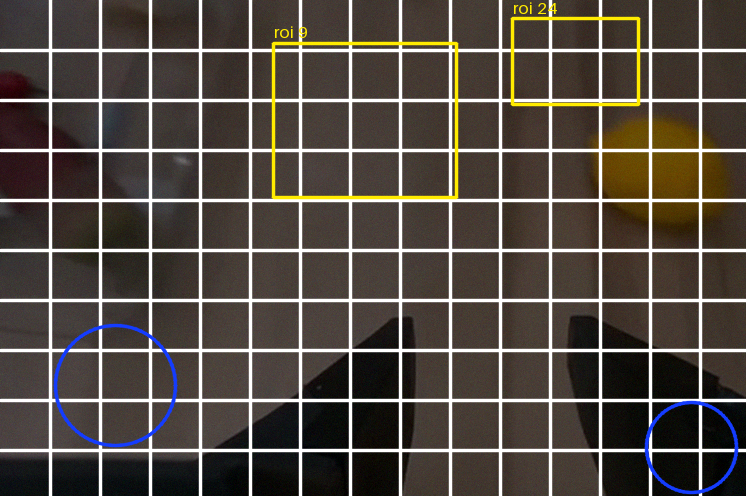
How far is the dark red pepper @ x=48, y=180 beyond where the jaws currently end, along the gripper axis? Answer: approx. 14.7 centimetres
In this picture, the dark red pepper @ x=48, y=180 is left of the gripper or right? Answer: left
